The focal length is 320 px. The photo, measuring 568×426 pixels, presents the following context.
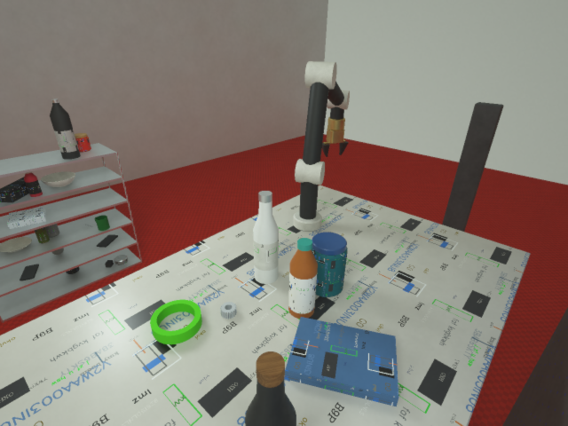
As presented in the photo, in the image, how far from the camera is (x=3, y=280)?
6.031 feet

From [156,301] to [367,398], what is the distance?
1.598 feet

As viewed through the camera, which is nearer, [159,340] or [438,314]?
[159,340]

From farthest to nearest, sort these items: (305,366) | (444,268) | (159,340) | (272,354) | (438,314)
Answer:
1. (444,268)
2. (438,314)
3. (159,340)
4. (305,366)
5. (272,354)

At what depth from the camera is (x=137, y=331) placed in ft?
2.169

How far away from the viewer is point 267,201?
71.4 centimetres

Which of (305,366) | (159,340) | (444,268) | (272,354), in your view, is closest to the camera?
(272,354)

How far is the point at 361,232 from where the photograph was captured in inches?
40.58

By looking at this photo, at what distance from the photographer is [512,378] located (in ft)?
5.015

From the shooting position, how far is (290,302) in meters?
0.696

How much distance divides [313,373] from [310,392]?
1.23 inches

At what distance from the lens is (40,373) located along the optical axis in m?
0.575

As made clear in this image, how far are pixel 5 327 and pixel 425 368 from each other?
214.0 centimetres

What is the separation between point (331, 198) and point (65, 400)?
97.8 cm

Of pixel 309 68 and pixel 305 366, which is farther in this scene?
pixel 309 68

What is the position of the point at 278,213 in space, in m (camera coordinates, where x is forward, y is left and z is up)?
(1.137, 0.020, -0.002)

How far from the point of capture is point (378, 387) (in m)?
0.535

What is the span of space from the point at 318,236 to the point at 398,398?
348mm

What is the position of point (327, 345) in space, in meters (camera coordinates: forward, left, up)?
(0.608, -0.081, -0.249)

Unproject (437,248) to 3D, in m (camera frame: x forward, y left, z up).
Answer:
(0.955, -0.454, -0.103)

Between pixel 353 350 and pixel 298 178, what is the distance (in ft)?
1.703

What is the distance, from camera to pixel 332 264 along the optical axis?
0.708m

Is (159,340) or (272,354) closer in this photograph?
(272,354)
